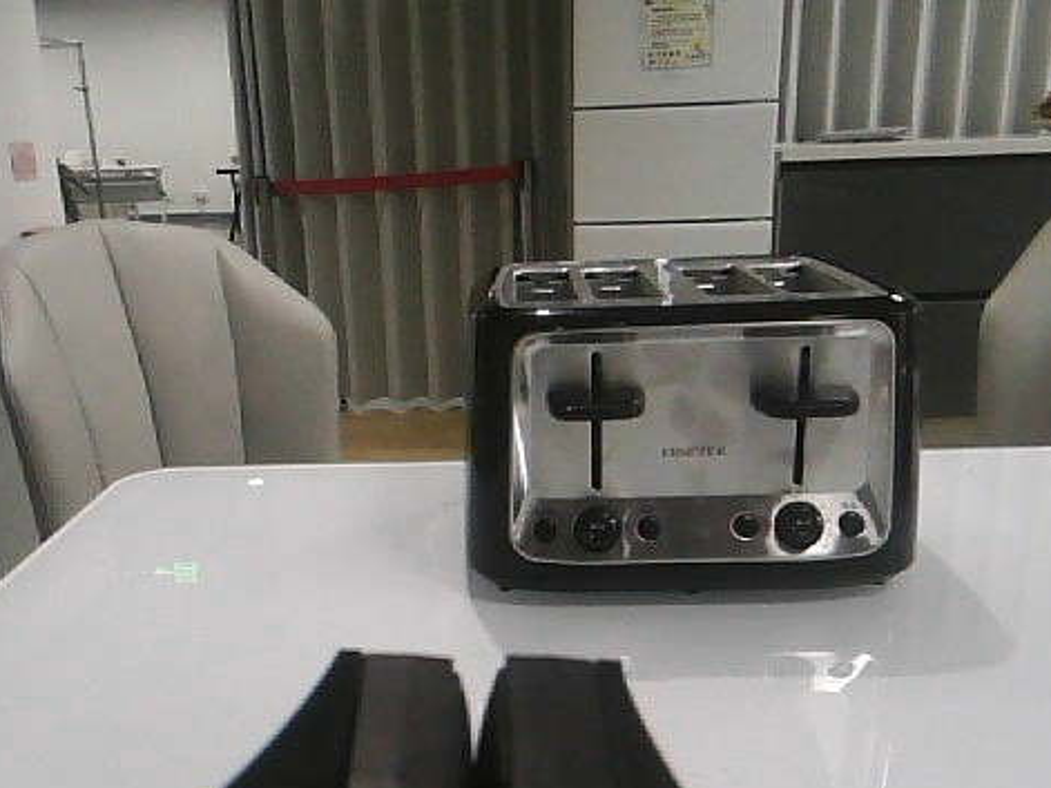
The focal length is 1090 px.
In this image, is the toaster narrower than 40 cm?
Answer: yes
